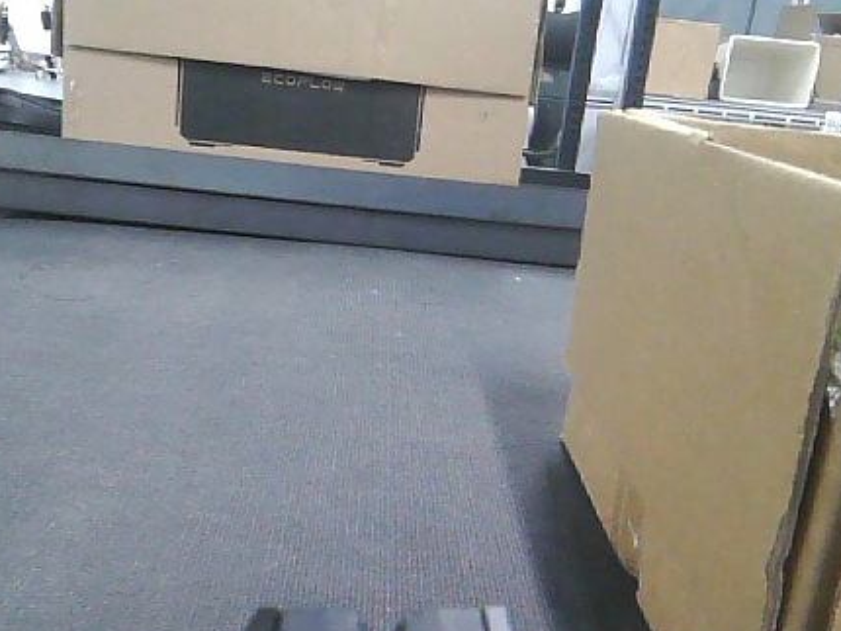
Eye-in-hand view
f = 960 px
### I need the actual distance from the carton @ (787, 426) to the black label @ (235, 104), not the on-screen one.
From the carton @ (787, 426) to the black label @ (235, 104) it is 76.2 centimeters.

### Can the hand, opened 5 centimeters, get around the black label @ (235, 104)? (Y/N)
N.

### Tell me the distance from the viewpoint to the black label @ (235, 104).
Judging by eye, the black label @ (235, 104) is 92.8 centimeters from the camera.

